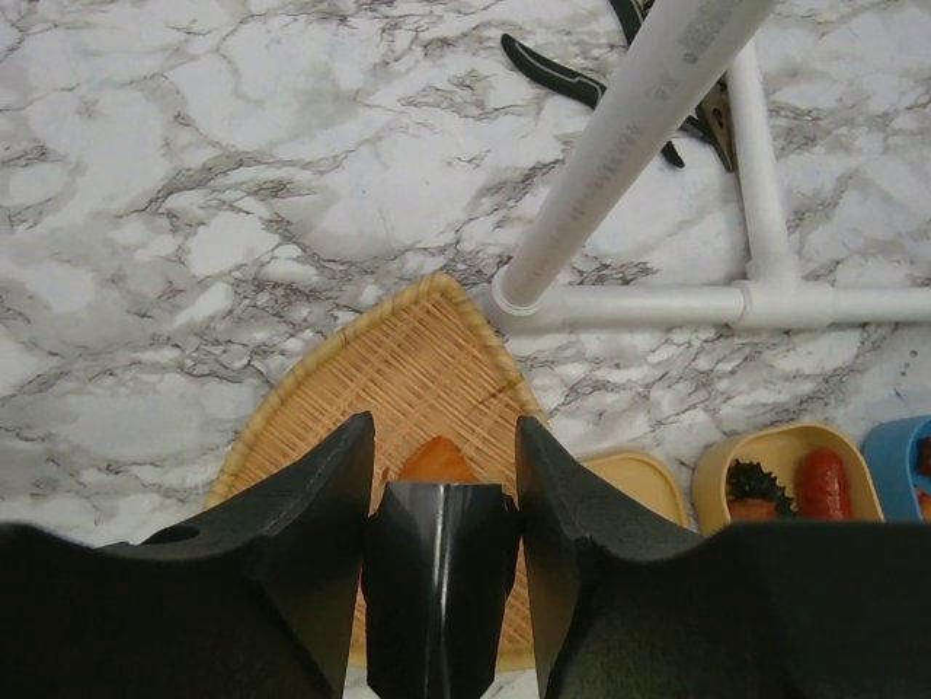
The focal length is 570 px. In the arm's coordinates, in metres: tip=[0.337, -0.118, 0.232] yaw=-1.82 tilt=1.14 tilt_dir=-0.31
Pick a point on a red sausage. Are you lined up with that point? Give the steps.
Red sausage: at (822, 488)
Spot straight below the gripper: (415, 472)
Error right in the picture ≈ 0.258 m
Error up in the picture ≈ -0.010 m
Picture right, in the arm's axes = (cos(yaw), sin(yaw)) = (cos(-1.82), sin(-1.82)) = (-0.247, -0.969)
Picture up, in the arm's axes = (-sin(yaw), cos(yaw)) = (0.969, -0.247)
Move = error right × picture right + error up × picture up = 0.258 × (-0.247, -0.969) + (-0.010) × (0.969, -0.247) = (-0.073, -0.248) m
Goal = tip + move = (0.337, -0.118) + (-0.073, -0.248) = (0.264, -0.366) m
Length of the move = √((-0.073)² + (-0.248)²) = 0.259 m
Lined up (within 0.02 m)? 0.259 ≥ 0.02, so no
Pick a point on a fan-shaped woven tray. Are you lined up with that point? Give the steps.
Fan-shaped woven tray: at (422, 363)
Spot straight below the gripper: (415, 472)
Error right in the picture ≈ 0.003 m
Error up in the picture ≈ 0.066 m
Picture right, in the arm's axes = (cos(yaw), sin(yaw)) = (cos(-1.82), sin(-1.82)) = (-0.247, -0.969)
Picture up, in the arm's axes = (-sin(yaw), cos(yaw)) = (0.969, -0.247)
Move = error right × picture right + error up × picture up = 0.003 × (-0.247, -0.969) + 0.066 × (0.969, -0.247) = (0.063, -0.019) m
Goal = tip + move = (0.337, -0.118) + (0.063, -0.019) = (0.400, -0.137) m
Length of the move = √(0.063² + (-0.019)²) = 0.066 m
Lined up (within 0.02 m)? 0.066 ≥ 0.02, so no
